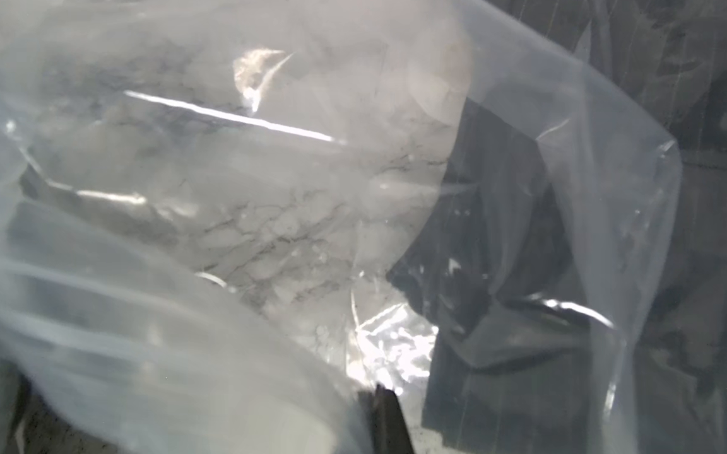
Operator: Tell me how far into the scene pixel (224, 243) sits, measured from the camera. No need to be exact.
Robot: The depth is 23 centimeters.
Operator: What's the straight distance from pixel (28, 16) over to pixel (362, 331)? No need to be exact.
Robot: My estimate is 29 centimeters.
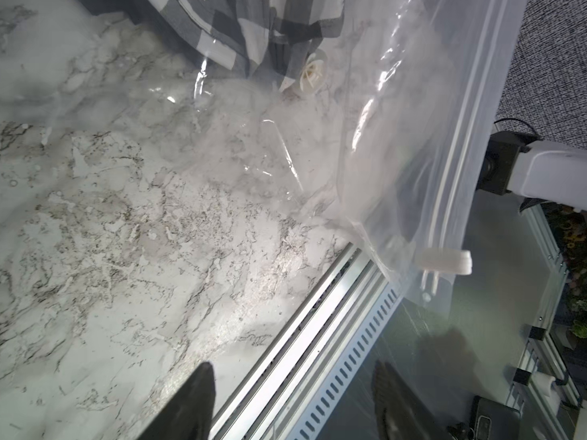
Operator: Tell me how far into the scene the folded shirt at (251, 17) sits, measured from the camera. No need to be exact.
Robot: The depth is 33 centimeters.
Operator: What's the straight distance from the folded shirt at (251, 17) over to the round valve at (314, 73)? No need to be exact.
Robot: My estimate is 10 centimeters.
